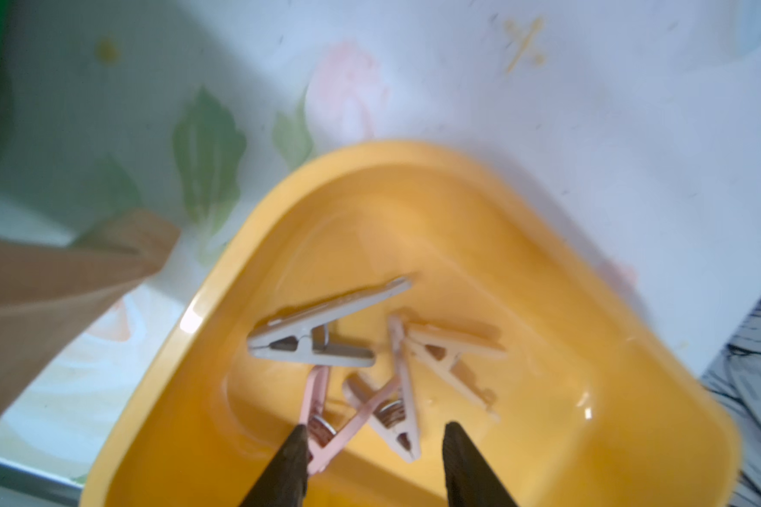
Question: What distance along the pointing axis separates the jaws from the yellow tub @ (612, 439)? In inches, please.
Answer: About 2.1 in, forward only.

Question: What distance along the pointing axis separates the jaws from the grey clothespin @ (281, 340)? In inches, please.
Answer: About 1.6 in, forward only.

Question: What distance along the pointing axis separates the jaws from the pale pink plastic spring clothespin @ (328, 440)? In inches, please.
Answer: About 1.2 in, forward only.

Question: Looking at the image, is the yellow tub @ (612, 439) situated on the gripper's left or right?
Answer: My answer: right.

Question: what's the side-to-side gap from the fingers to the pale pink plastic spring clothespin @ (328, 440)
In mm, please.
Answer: I'd say 25 mm left.

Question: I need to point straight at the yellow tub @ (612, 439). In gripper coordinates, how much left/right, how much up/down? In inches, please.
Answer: Shift 5.6 in right and 2.9 in down.

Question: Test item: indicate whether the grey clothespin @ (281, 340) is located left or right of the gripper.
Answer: Left.

